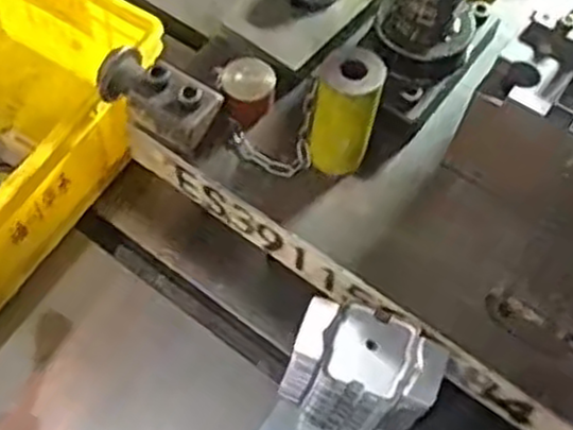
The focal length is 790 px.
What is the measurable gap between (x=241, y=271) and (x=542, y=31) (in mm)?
299

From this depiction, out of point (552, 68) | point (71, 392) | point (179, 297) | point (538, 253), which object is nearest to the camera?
point (552, 68)

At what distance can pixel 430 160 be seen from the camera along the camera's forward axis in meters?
0.594

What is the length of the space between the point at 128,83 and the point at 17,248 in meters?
0.178

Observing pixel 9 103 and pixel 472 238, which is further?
pixel 9 103

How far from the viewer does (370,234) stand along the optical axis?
555 millimetres

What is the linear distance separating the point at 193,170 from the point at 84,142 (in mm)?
110

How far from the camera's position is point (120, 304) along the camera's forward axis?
662 millimetres

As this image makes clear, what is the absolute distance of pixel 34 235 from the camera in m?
0.649

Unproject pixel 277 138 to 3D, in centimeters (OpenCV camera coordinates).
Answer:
(-0.8, -5.8, 60.3)

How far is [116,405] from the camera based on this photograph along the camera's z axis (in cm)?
62.8

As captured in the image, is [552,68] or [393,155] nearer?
[552,68]

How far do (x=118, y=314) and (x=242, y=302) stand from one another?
105 mm

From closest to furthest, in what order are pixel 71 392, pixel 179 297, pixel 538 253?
1. pixel 538 253
2. pixel 71 392
3. pixel 179 297

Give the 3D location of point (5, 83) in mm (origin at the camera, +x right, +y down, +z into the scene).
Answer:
(-272, -128, 743)

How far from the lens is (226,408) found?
627 mm

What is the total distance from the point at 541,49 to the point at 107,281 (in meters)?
0.382

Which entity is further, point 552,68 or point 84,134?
point 84,134

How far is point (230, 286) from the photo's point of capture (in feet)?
2.206

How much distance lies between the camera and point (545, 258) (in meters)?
0.568

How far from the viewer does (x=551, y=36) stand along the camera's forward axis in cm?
52.2

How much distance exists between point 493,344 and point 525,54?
18.7 cm

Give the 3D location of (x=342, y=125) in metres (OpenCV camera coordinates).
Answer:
(0.036, -0.060, 0.537)
